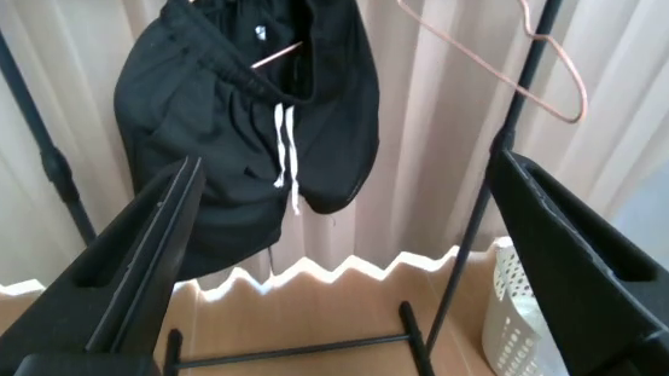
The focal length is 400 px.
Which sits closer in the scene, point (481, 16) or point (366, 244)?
point (481, 16)

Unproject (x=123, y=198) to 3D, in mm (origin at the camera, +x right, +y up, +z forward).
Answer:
(-595, -30, 1088)

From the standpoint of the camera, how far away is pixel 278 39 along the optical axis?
541 millimetres

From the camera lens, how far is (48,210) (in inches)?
42.19

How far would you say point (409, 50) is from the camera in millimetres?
946

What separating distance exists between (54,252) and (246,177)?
1015 millimetres

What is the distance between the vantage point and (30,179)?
3.275ft

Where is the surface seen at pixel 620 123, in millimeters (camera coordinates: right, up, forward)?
(844, 190, 1202)

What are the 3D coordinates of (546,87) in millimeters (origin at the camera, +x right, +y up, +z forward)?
(559, 266, 1066)

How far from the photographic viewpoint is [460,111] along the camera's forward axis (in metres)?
1.101

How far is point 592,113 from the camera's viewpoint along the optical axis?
1.148m

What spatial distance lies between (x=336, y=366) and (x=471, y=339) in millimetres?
438

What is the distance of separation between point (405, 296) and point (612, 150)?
0.808 meters

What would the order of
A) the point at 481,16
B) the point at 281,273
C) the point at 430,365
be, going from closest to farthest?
1. the point at 481,16
2. the point at 430,365
3. the point at 281,273

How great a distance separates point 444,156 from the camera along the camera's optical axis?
119.8cm

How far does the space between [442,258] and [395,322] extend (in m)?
0.321

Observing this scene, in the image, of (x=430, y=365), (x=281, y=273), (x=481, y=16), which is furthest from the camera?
(x=281, y=273)

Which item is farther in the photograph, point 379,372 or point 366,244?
point 366,244

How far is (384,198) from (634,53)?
2.454 ft

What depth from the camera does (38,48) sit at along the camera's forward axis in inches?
31.33

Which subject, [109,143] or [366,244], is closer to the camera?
[109,143]

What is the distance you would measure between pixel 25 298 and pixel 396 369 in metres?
1.260

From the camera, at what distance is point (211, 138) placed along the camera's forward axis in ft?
1.528
